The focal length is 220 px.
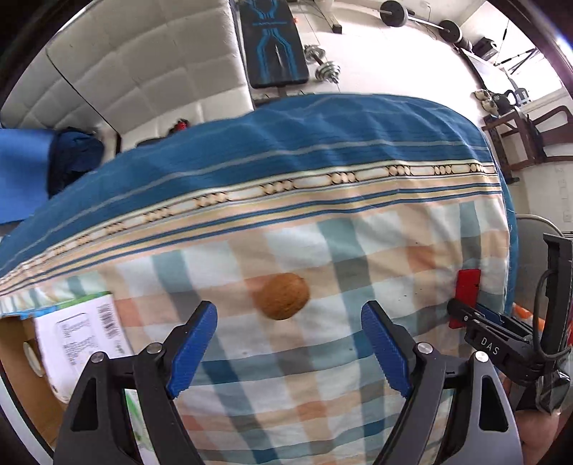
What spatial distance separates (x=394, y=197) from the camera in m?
0.137

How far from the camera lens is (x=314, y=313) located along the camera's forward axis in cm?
14.7

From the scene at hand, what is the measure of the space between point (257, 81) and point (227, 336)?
0.903 meters

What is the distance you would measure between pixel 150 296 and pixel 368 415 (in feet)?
0.743

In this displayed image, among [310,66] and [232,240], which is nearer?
[232,240]

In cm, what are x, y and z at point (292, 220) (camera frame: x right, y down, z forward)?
(0.3, -1.4, 13.9)

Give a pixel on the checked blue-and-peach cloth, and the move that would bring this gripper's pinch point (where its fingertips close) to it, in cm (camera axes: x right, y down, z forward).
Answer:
(322, 376), offset (2.9, 7.3, 2.2)

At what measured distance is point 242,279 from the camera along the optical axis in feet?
0.469

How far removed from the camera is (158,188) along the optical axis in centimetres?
13.4

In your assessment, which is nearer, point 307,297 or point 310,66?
point 307,297

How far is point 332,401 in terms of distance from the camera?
6.06 inches

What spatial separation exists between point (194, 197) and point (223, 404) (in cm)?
17.3

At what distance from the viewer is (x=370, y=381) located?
154 mm

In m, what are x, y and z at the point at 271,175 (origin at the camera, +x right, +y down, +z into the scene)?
(-0.010, -0.044, 0.137)

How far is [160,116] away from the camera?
0.416 m

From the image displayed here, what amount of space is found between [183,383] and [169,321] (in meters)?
0.098

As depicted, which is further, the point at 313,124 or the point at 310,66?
the point at 310,66

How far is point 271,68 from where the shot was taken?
2.297ft
